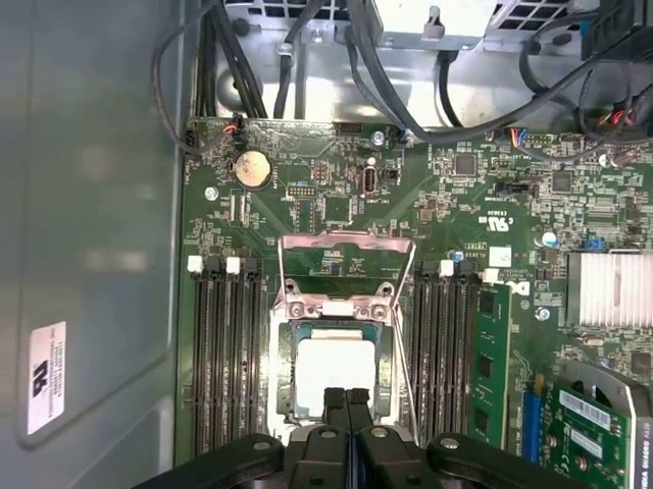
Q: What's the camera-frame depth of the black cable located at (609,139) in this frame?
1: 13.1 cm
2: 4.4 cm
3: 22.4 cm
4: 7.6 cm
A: 3
